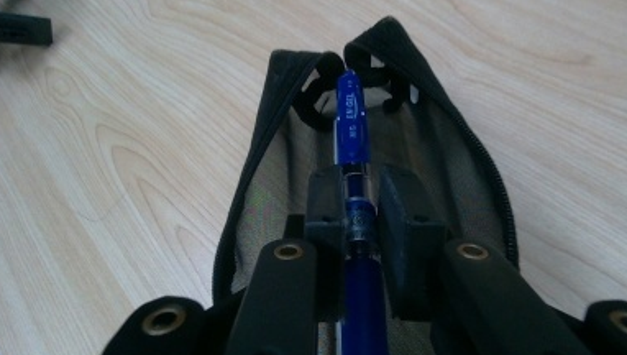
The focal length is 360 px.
Query: In three-dimensional space, how far apart are pixel (609, 232) and the blue pen at (352, 135) (inches)? Leave out the unit.
Result: 5.1
Query: Find the distance between pixel (228, 94) and the camera. [inches] Leave out the unit.
Result: 9.7
Query: Give me the range from the camera to pixel (151, 345). [inches] Leave out the unit.
Result: 2.1
Query: how far away is pixel (526, 255) from pixel (228, 94)
[inches] Leave out the unit.
Result: 7.9
Query: the depth at the blue pen at (352, 135) (inches)? Leave out the unit.
Result: 5.1
Query: Which one's further back, pixel (91, 56) or pixel (609, 232)?
Result: pixel (91, 56)
Query: Find the depth of pixel (526, 255). [inches] Leave out the unit.
Result: 6.4
